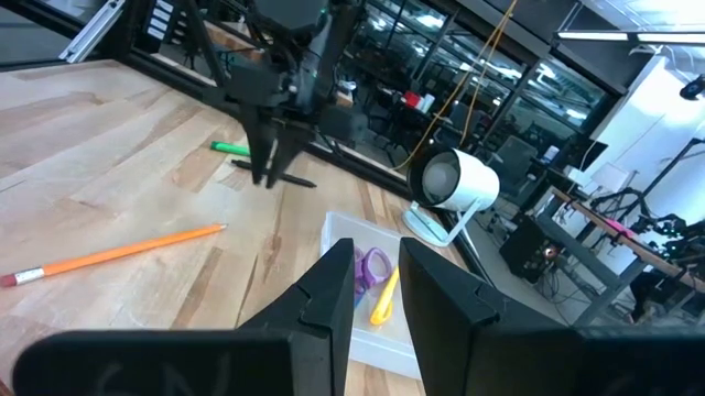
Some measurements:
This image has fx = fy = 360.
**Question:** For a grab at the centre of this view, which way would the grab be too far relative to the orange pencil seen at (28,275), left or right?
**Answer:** right

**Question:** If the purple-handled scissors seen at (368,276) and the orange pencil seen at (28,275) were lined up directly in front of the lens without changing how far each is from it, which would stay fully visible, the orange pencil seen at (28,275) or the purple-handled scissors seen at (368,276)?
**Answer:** the orange pencil

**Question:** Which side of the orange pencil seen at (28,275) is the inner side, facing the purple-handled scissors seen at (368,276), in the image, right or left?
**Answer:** right

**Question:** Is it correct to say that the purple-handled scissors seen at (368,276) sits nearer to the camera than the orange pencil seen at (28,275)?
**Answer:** no

